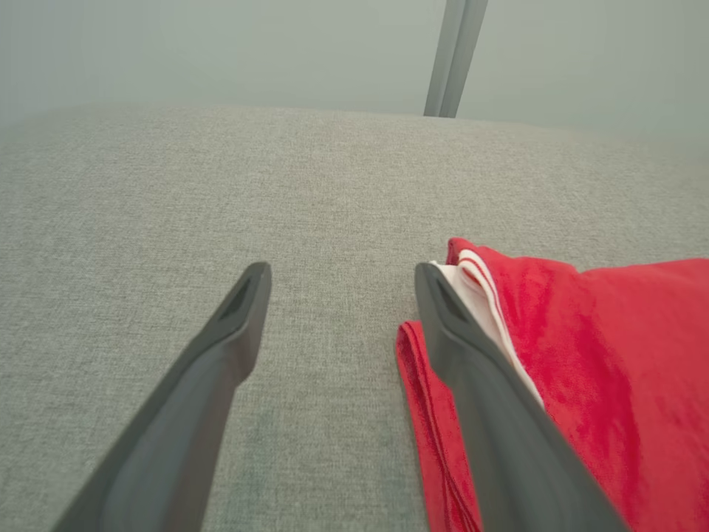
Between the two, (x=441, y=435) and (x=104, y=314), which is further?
(x=104, y=314)

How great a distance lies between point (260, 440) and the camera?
141mm

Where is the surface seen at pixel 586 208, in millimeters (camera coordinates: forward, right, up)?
(267, 168, 42)

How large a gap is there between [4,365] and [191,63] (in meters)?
0.635

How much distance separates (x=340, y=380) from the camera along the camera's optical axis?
160mm

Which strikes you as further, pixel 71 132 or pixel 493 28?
pixel 493 28

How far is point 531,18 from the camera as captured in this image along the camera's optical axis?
0.608 meters

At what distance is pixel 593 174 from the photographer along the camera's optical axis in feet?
1.023

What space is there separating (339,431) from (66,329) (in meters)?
0.137

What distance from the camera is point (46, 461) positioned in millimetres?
127

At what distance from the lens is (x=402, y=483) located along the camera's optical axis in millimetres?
138

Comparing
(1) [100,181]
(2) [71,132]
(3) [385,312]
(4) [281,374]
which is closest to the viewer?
(4) [281,374]

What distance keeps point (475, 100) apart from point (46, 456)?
2.590 feet

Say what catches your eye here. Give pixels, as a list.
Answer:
- garment (634, 385)

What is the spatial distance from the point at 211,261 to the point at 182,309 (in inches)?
1.36

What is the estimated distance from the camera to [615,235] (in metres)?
0.247

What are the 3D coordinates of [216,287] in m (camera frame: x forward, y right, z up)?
(0.186, -0.073, -0.011)

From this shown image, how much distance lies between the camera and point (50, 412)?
0.137 meters
